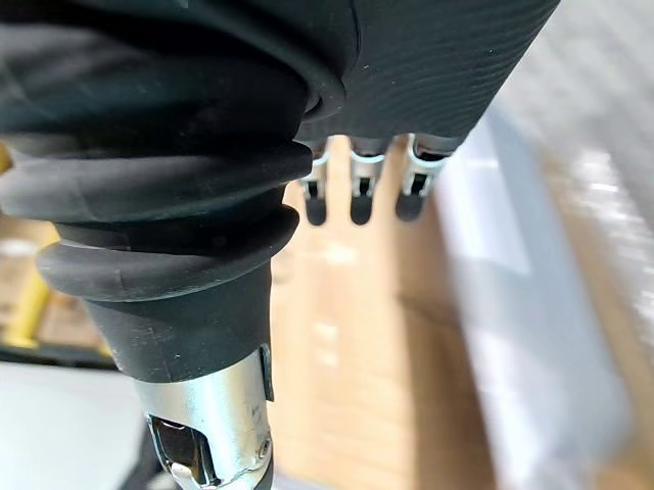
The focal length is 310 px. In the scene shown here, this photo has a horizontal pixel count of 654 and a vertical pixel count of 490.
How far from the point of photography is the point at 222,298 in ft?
0.213

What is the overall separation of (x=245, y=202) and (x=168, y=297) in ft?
0.073

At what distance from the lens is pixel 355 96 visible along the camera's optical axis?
7.4 cm

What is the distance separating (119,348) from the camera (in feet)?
0.210

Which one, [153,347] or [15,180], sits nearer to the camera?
[15,180]

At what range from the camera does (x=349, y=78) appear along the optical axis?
0.066 meters

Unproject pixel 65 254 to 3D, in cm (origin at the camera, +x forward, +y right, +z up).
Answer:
(5.1, -4.2, 0.0)

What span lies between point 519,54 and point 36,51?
0.085 m

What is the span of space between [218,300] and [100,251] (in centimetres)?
2.3

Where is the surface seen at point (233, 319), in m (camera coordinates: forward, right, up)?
(0.070, -0.019, -0.014)

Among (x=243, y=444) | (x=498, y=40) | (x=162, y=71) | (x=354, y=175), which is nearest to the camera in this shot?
(x=162, y=71)

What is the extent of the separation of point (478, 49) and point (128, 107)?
65 millimetres

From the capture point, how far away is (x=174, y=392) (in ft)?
0.233

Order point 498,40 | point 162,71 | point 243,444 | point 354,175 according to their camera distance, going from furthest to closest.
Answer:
point 354,175
point 243,444
point 498,40
point 162,71

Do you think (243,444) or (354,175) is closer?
(243,444)

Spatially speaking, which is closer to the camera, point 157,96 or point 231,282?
point 157,96

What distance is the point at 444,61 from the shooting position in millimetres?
64

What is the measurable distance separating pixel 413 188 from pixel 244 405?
0.118 m

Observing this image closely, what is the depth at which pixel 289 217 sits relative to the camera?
0.070 m

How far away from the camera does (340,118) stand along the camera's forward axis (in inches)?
3.36

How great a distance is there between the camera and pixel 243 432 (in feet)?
0.273

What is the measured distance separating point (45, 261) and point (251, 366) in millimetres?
49

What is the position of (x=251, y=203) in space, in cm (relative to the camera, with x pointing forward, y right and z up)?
(5.8, -1.3, 1.0)
